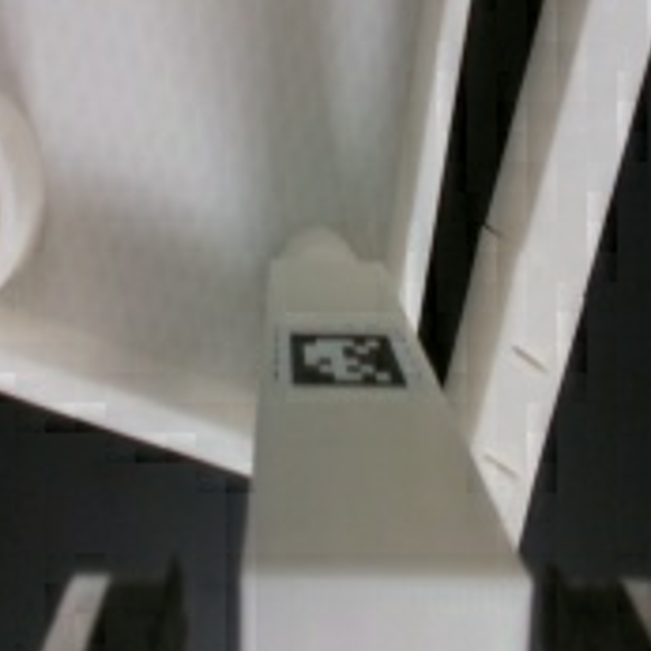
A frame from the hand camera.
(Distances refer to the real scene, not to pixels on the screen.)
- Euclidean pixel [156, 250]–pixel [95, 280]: 2 cm
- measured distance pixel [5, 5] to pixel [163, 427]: 8 cm
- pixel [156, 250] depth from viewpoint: 19 cm
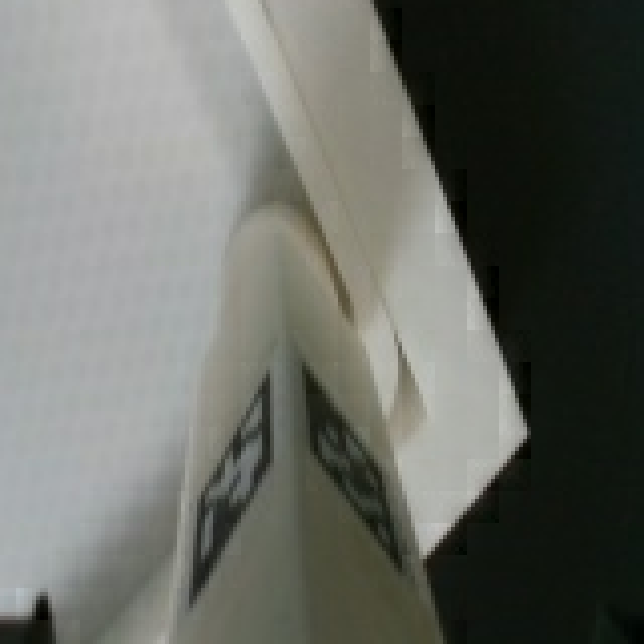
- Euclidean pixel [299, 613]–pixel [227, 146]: 12 cm
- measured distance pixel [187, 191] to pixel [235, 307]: 4 cm
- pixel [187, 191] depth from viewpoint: 18 cm
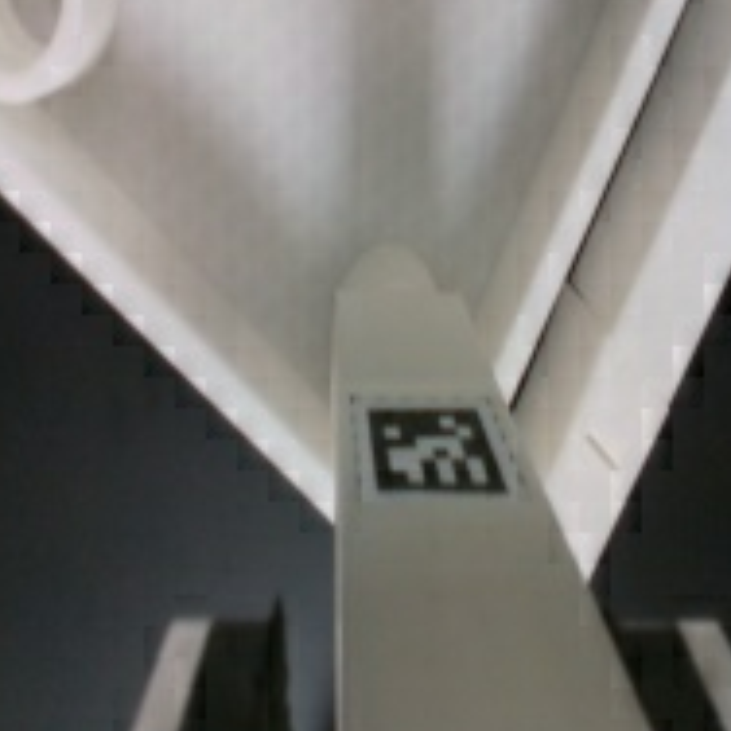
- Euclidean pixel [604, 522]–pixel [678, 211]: 5 cm
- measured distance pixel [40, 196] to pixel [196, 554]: 8 cm
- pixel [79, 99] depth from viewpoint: 16 cm
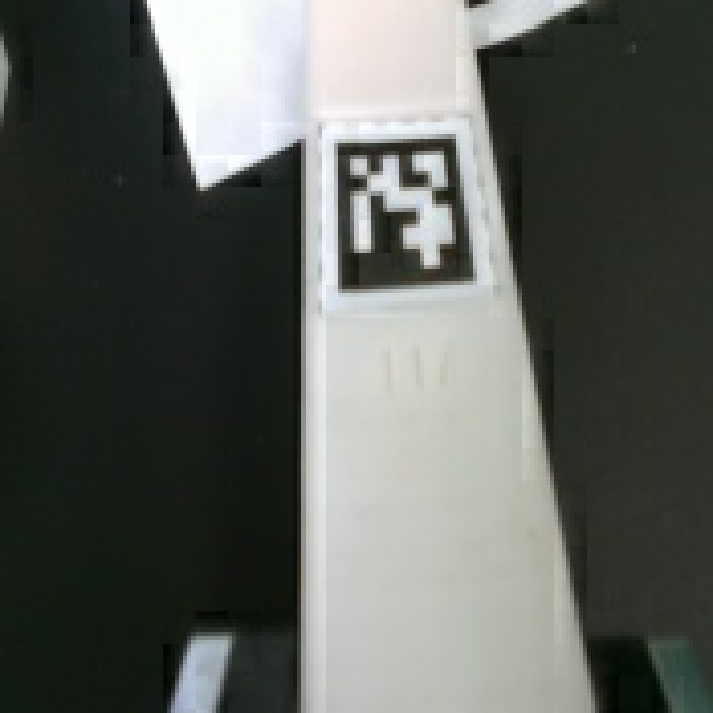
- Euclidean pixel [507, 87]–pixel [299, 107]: 5 cm
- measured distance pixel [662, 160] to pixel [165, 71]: 12 cm
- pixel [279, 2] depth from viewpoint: 18 cm
